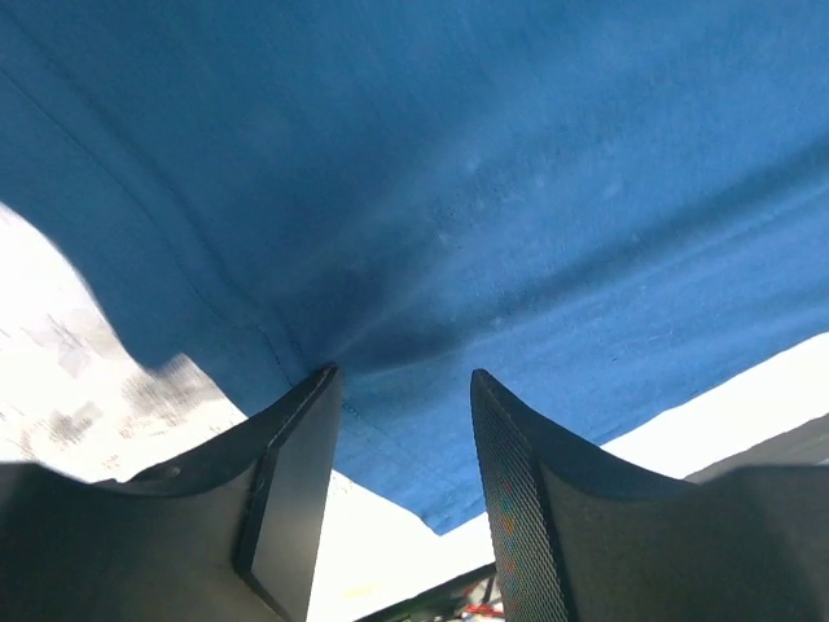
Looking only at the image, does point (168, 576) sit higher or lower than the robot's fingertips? lower
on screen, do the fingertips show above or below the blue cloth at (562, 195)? below
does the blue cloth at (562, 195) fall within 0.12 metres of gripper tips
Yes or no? yes
